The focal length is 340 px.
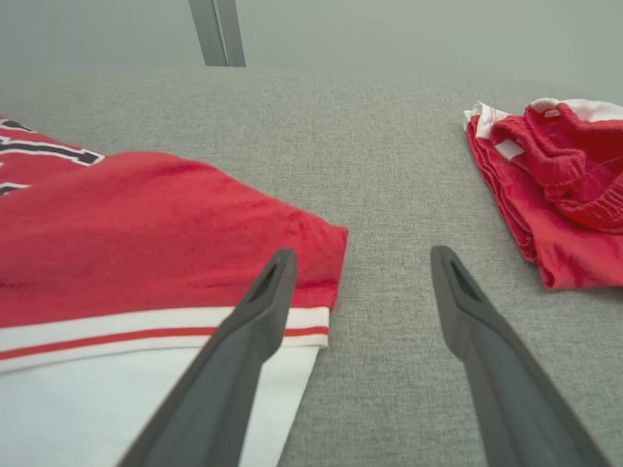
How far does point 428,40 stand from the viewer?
568 mm

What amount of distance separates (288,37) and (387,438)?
63.4 centimetres

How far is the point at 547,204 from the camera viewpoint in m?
0.19

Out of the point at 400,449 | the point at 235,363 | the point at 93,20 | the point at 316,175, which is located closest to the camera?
the point at 235,363

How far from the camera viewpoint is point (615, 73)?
56.6 centimetres

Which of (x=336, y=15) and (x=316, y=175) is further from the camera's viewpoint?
(x=336, y=15)

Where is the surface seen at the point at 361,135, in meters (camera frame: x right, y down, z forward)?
(0.038, -0.074, 0.251)

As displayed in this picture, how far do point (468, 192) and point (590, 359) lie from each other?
0.11 meters

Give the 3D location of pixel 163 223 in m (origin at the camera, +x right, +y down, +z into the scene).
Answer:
(-0.062, -0.004, 0.150)

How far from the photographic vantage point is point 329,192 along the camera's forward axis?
0.21 metres

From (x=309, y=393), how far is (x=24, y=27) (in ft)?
2.69

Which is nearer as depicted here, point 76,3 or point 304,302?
point 304,302

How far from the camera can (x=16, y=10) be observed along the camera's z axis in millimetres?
597

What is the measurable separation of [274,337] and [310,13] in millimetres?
618

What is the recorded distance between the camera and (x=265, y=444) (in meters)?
0.13

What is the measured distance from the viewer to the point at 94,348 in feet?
0.47

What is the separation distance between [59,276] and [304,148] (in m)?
0.16

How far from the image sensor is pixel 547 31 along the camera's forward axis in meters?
0.53

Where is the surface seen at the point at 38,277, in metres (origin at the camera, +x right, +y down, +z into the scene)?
(-0.111, 0.018, 0.147)

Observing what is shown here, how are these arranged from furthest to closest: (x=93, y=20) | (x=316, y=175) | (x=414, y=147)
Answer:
(x=93, y=20) > (x=414, y=147) > (x=316, y=175)

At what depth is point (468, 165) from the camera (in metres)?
0.23

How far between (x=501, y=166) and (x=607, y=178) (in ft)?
0.20

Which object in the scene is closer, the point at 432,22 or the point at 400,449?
the point at 400,449
